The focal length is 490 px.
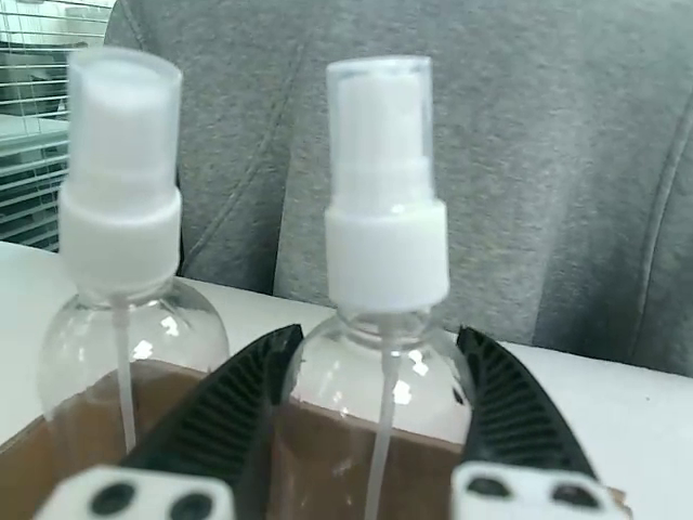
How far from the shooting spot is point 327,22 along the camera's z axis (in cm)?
25.8

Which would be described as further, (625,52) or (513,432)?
(625,52)

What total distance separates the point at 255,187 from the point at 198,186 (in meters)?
0.05

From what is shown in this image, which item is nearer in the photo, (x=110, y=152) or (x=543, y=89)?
(x=110, y=152)

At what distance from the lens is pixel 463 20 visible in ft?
0.77

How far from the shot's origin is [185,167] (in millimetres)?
346

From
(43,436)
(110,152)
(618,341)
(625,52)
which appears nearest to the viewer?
(110,152)

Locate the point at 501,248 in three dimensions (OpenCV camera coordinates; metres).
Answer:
(0.079, -0.006, 0.262)

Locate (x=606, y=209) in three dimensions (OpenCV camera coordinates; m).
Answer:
(0.136, -0.027, 0.266)

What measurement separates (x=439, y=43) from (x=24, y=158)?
2.635 feet

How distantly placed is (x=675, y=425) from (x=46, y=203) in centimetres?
93.1

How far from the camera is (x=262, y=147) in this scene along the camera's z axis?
1.021 ft

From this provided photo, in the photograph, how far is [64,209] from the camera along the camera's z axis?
0.09m

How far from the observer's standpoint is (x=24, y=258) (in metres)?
0.35

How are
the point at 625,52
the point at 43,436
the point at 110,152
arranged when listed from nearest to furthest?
the point at 110,152
the point at 43,436
the point at 625,52

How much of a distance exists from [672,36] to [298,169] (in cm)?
19.7

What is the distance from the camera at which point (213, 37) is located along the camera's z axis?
299 millimetres

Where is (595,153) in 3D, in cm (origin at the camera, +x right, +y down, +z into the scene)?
(12.2, -5.5, 25.0)

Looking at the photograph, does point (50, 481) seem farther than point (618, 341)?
No

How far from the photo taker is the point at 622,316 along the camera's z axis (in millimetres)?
293

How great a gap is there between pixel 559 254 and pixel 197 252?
0.25 metres

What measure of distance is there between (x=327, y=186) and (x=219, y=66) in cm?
10.6

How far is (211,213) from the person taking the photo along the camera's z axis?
0.35 metres
